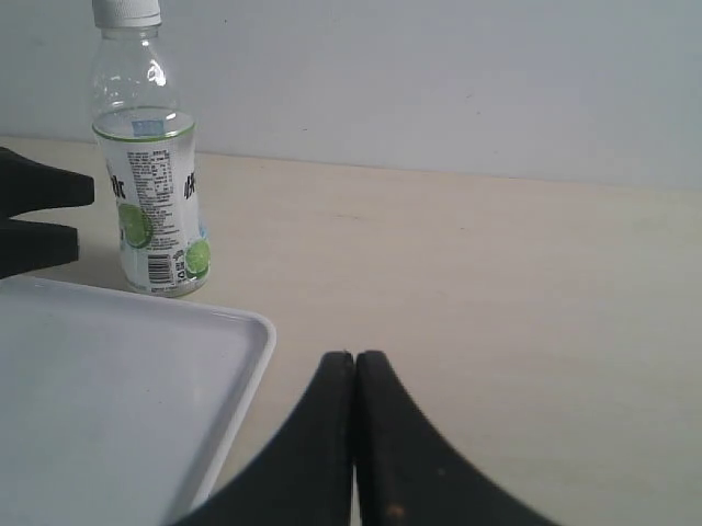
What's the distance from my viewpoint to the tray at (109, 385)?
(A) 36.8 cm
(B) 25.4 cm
(A) 36.8 cm
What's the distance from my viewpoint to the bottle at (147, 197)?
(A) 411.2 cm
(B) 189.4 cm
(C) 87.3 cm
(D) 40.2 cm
(D) 40.2 cm
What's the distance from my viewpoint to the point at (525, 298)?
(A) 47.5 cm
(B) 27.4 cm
(A) 47.5 cm
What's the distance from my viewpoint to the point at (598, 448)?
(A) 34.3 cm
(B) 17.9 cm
(A) 34.3 cm
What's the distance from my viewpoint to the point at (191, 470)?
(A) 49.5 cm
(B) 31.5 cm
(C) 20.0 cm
(B) 31.5 cm
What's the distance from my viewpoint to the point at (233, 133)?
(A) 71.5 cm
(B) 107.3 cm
(A) 71.5 cm
